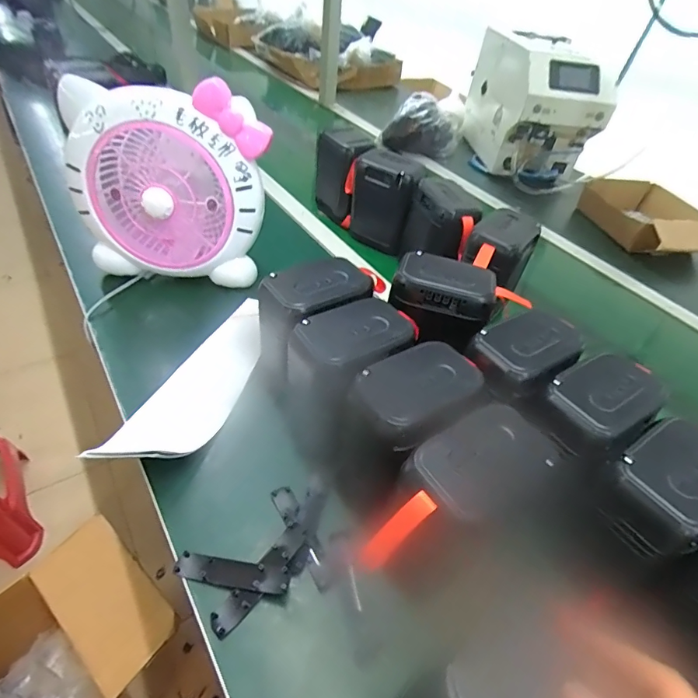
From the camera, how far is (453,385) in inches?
14.77

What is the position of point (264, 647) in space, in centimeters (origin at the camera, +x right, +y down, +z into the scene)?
(-6.9, 24.4, 35.5)

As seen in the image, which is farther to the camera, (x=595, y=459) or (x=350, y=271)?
(x=350, y=271)

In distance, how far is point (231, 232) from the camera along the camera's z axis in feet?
1.981

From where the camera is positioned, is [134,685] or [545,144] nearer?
[134,685]

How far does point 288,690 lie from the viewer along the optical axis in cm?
33.4

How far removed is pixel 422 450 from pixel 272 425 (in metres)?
0.198

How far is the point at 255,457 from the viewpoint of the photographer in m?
0.454

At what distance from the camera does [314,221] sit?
863mm

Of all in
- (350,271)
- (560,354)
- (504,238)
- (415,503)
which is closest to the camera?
(415,503)

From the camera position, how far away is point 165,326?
0.704m

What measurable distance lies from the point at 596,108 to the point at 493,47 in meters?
0.304

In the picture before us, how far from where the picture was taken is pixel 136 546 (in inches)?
43.59

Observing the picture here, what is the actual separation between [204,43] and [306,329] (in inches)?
74.65

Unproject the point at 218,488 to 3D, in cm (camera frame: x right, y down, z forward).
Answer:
(-13.1, 14.1, 43.8)

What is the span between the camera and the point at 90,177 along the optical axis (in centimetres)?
56.4

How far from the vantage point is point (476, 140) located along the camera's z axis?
3.876ft

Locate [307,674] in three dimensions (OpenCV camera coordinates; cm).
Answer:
(-3.3, 25.6, 34.1)

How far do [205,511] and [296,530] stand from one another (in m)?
0.099

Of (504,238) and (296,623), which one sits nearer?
(296,623)

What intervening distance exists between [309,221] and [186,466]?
55.9 centimetres

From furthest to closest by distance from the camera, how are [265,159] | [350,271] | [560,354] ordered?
[265,159] → [350,271] → [560,354]

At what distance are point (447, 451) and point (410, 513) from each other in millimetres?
53
